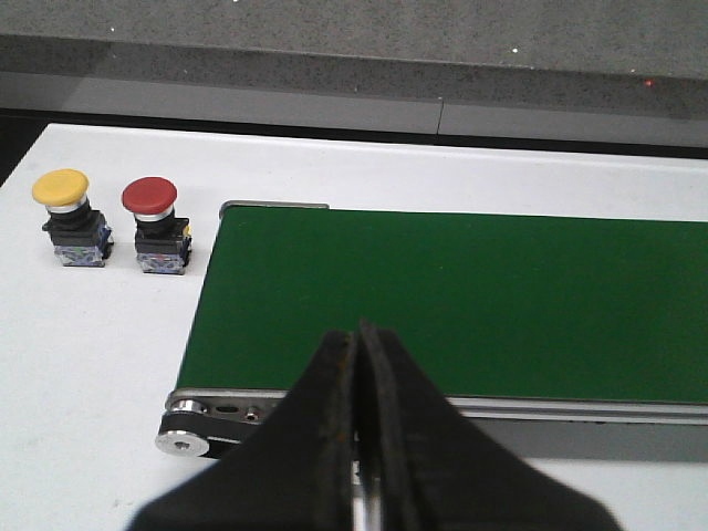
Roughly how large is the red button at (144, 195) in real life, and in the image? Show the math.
Actual span ≈ 3.8 cm
Opposite edges: (122, 195), (176, 195)
Apparent span = 176 - 122 = 54 px
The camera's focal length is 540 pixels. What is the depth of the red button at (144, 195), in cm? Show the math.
Distance = focal length * actual span / apparent span = 540 * 3.8 / 54 = 38.0 cm
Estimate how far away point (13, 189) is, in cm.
50.7
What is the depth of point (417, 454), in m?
0.068
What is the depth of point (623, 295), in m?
0.357
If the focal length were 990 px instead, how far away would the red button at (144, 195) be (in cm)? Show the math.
Distance = focal length * actual span / apparent span = 990 * 3.8 / 54 = 69.7 cm
